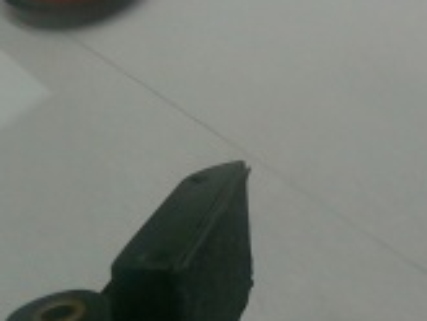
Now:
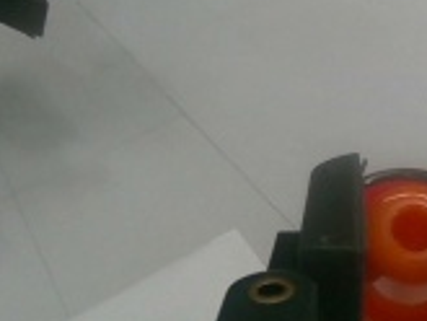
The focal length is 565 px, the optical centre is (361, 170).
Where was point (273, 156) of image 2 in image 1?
out of view
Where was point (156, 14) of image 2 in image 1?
out of view
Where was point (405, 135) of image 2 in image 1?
out of view
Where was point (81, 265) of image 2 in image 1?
out of view
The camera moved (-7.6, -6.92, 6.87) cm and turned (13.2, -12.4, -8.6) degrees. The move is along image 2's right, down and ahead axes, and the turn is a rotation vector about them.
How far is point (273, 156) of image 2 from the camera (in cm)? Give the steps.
Same point in image 1: out of view, so can't triangulate
Depth by eye ~ 27.8 cm
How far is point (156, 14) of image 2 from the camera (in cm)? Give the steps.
Same point in image 1: out of view, so can't triangulate
Depth by eye ~ 40.3 cm
